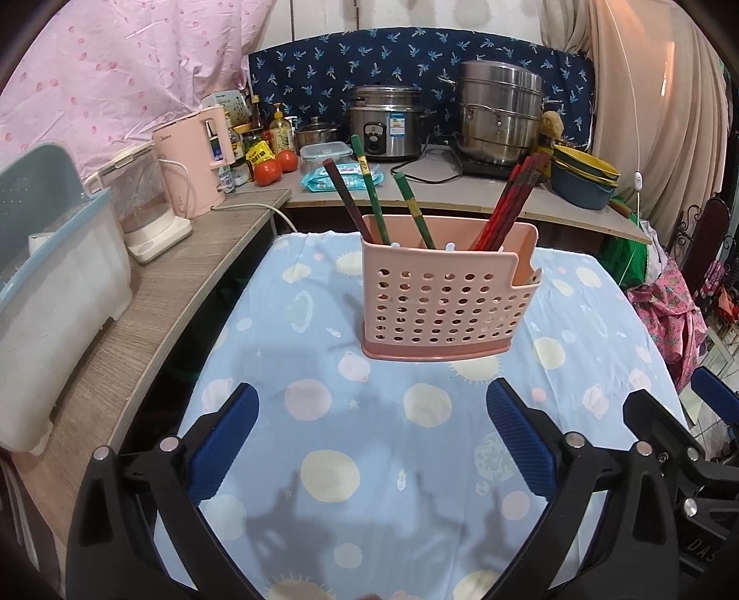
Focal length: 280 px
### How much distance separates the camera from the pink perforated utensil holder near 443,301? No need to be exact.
Approx. 26cm

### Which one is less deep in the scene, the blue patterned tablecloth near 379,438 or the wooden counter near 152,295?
The blue patterned tablecloth

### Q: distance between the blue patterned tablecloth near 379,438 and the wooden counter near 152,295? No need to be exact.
Approx. 39cm

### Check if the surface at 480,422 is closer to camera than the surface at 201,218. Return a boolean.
True

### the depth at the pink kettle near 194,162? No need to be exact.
Approx. 49cm

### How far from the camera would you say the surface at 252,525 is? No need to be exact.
Approx. 18cm

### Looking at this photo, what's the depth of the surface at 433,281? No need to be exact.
Approx. 24cm

